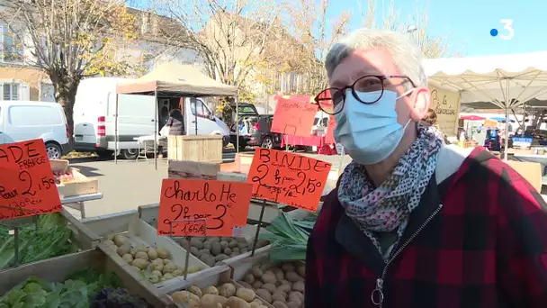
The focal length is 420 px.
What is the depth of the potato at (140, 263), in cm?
276.4
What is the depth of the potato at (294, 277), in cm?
270.1
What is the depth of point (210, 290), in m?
2.32
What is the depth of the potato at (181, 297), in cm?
211.7
